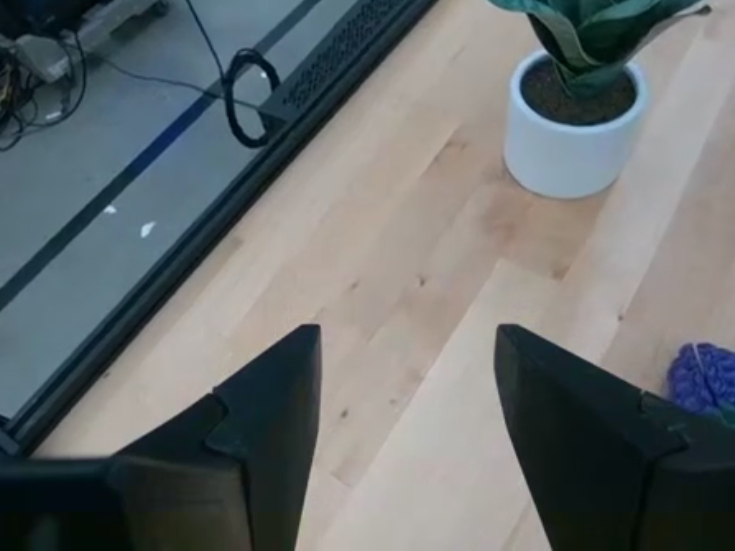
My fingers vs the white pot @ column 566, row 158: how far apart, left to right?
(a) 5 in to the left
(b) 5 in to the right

(b)

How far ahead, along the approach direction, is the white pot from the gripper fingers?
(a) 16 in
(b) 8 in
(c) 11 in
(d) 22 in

(c)

